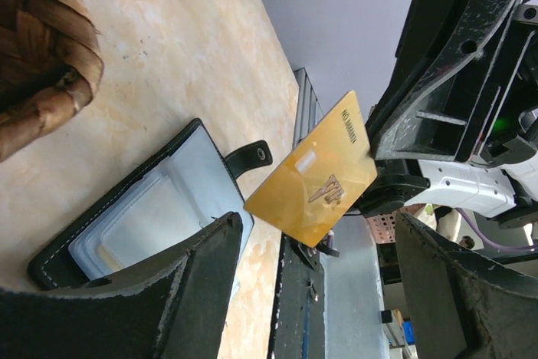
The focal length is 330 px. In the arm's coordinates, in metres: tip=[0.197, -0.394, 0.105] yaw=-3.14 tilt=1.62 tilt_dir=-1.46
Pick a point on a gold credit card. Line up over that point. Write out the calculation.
Gold credit card: pixel (326, 174)
Spot straight below the gripper: (316, 217)
Error right in the image ≈ -0.022 m, ignoring height (the point only appears right of the landing spot because of the viewpoint)
Error up in the image ≈ 0.001 m
Image right, in the arm's axes = (cos(yaw), sin(yaw)) = (cos(-3.14), sin(-3.14)) = (-1.000, -0.002)
Image up, in the arm's axes = (-sin(yaw), cos(yaw)) = (0.002, -1.000)
Move = error right · image right + error up · image up = -0.022 · (-1.000, -0.002) + 0.001 · (0.002, -1.000) = (0.022, -0.001) m
New position = tip + move = (0.197, -0.394) + (0.022, -0.001) = (0.219, -0.395) m
Distance to move = √(0.022² + (-0.001)²) = 0.022 m
Lined up before the move (within 0.02 m)? 0.022 ≥ 0.02, so no
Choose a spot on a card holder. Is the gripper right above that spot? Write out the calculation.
Card holder: pixel (54, 271)
Spot straight below the gripper: (316, 217)
Error right in the image ≈ -0.045 m
Error up in the image ≈ -0.030 m
Image right, in the arm's axes = (cos(yaw), sin(yaw)) = (cos(-3.14), sin(-3.14)) = (-1.000, -0.002)
Image up, in the arm's axes = (-sin(yaw), cos(yaw)) = (0.002, -1.000)
Move = error right · image right + error up · image up = -0.045 · (-1.000, -0.002) + (-0.030) · (0.002, -1.000) = (0.045, 0.030) m
New position = tip + move = (0.197, -0.394) + (0.045, 0.030) = (0.242, -0.364) m
Distance to move = √(0.045² + 0.030²) = 0.054 m
Lined up (within 0.02 m)? 0.054 ≥ 0.02, so no
